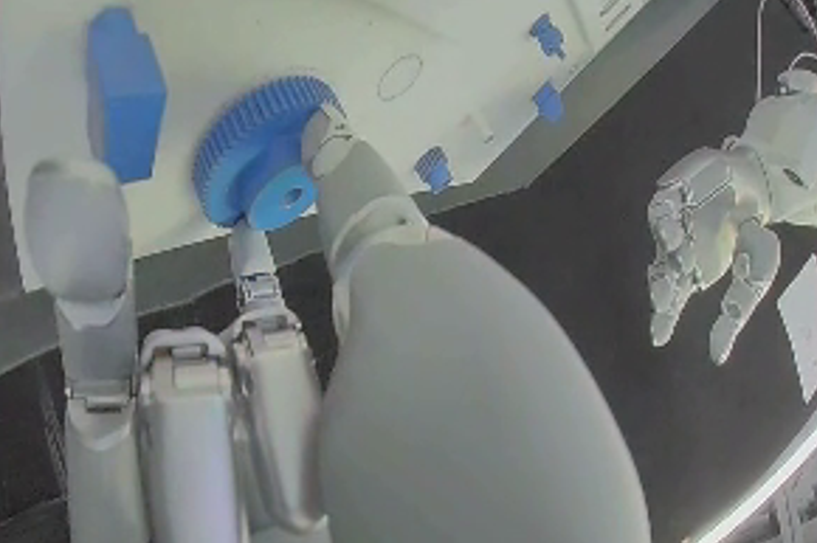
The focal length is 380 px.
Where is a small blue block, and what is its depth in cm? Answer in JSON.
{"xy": [122, 88], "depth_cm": 5.9}
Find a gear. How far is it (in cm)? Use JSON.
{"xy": [269, 153], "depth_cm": 11.9}
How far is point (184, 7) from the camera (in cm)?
7.5
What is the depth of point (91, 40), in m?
0.061
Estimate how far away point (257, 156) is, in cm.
12.0
